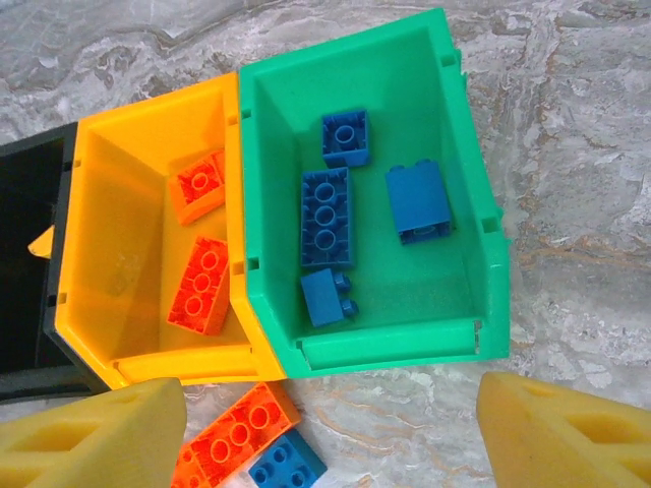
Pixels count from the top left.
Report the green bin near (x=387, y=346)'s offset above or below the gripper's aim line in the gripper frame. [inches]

Down 2.6 in.

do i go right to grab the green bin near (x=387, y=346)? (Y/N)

Y.

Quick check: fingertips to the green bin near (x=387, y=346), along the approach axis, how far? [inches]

3.8 in.

